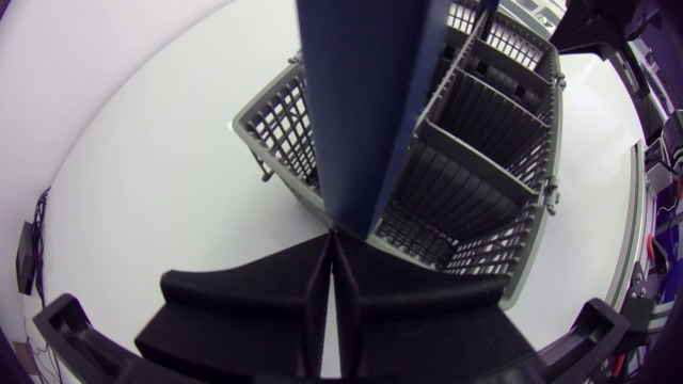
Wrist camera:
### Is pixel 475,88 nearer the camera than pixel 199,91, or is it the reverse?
Pixel 475,88.

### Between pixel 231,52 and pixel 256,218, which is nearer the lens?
Pixel 256,218.

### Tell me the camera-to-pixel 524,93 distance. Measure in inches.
5.3 in.

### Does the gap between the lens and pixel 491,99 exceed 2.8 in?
Yes.

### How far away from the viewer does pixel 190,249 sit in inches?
8.1 in.

